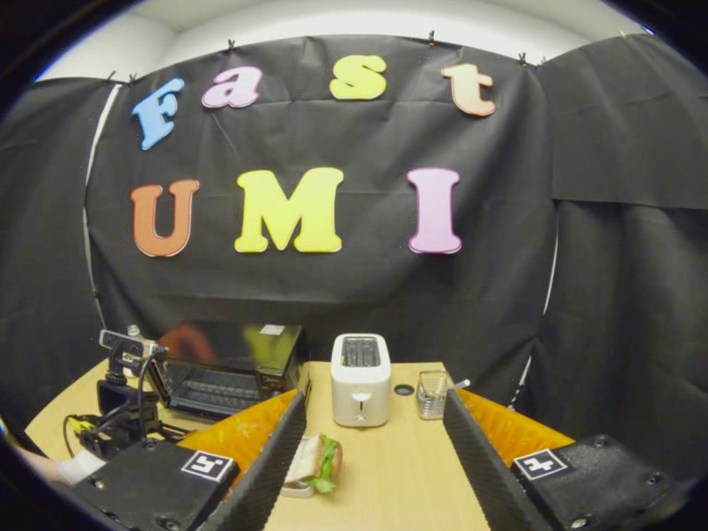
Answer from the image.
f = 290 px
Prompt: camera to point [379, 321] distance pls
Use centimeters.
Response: About 86.2 centimeters.

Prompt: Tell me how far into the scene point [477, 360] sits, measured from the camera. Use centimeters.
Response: It's roughly 85.7 centimeters from the lens.

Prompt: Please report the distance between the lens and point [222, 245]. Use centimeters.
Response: Somewhere near 86.9 centimeters.

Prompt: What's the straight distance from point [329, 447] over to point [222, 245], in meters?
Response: roughly 0.766 meters

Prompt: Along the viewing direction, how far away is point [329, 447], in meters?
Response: Close to 0.347 meters.

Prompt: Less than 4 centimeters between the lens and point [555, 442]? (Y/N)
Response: N

